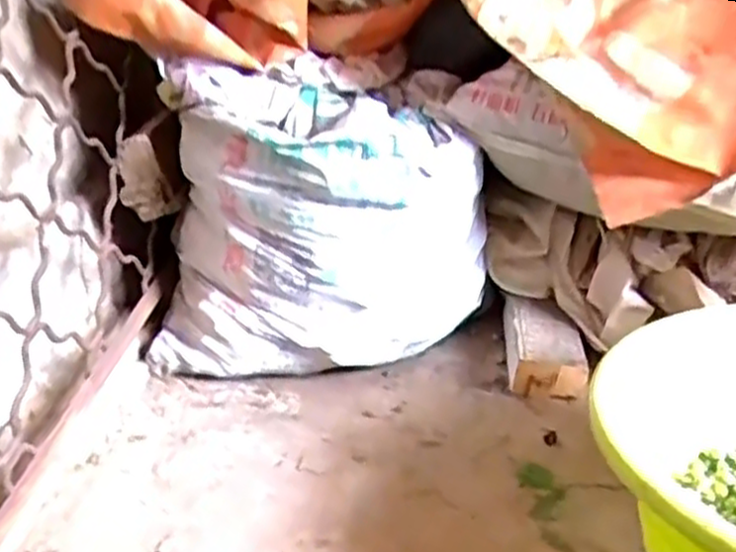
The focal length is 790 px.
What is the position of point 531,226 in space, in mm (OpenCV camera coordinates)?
(234, -71, 1122)

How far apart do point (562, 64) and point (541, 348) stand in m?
0.365

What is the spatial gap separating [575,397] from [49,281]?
0.678m

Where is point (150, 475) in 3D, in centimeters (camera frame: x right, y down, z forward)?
(-24.4, 22.4, 88.4)

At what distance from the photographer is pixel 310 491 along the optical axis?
83.8cm

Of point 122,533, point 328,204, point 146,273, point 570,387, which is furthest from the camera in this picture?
point 146,273

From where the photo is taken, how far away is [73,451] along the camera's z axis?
89.5cm

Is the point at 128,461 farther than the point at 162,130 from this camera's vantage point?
No

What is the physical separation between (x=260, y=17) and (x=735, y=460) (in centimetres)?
71.9

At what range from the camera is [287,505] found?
817 millimetres

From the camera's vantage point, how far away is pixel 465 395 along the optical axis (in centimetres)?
104.2

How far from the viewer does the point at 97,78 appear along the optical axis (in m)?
1.015

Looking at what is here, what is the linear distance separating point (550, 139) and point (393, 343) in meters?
0.318

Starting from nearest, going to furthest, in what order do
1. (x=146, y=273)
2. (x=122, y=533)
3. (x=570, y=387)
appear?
(x=122, y=533), (x=570, y=387), (x=146, y=273)

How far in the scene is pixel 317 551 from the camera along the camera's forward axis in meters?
0.753

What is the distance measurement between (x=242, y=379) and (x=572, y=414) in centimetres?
43.6

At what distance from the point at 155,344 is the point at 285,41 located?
17.37 inches

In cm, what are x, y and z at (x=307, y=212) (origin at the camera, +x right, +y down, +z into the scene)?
(-7.0, -7.3, 90.0)

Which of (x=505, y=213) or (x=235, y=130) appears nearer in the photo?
(x=235, y=130)

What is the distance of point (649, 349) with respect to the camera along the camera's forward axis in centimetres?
77.2

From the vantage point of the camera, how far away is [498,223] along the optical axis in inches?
45.22

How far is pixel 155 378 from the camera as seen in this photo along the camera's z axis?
1060 millimetres

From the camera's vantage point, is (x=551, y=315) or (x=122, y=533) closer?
(x=122, y=533)
